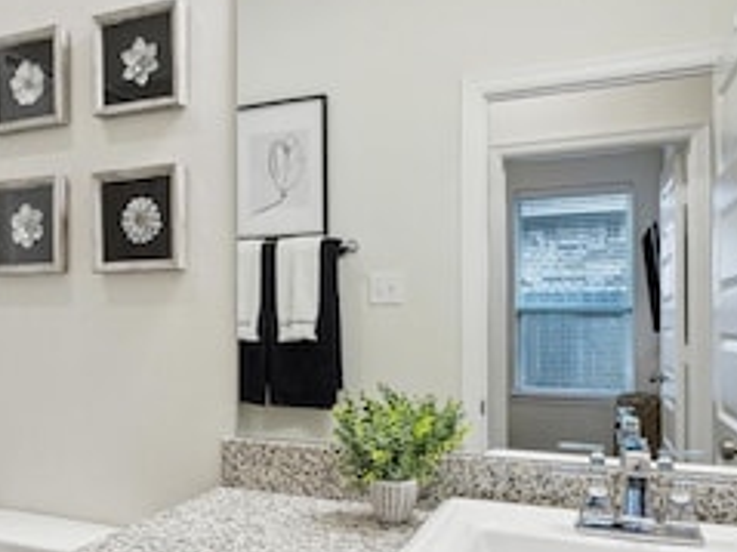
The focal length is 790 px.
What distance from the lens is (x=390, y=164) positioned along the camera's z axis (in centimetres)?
154

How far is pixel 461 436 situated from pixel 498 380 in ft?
0.38

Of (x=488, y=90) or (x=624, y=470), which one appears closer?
(x=624, y=470)

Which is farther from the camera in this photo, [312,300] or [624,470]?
[312,300]

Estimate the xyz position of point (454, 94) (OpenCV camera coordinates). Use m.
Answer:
(0.12, -0.31, 1.51)

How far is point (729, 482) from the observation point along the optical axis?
4.40 feet

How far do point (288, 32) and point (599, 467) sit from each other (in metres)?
0.95

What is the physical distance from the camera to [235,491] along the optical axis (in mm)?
1483

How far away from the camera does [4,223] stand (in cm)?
171

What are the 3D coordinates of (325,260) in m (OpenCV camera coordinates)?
(-0.10, -0.02, 1.53)

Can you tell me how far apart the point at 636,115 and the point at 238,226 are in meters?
0.68

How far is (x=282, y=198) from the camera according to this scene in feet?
5.11

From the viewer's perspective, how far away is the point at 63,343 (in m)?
1.66

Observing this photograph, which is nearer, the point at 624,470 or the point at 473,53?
the point at 624,470

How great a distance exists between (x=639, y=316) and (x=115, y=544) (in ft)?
2.97

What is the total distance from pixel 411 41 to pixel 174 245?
57 cm

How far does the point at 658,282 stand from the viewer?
1.42 metres

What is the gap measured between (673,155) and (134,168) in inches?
37.9

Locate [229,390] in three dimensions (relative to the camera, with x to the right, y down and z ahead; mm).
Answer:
(-283, 228, 1543)

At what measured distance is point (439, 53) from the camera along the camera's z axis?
1.53 metres

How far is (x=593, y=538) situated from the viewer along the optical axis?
1200 mm
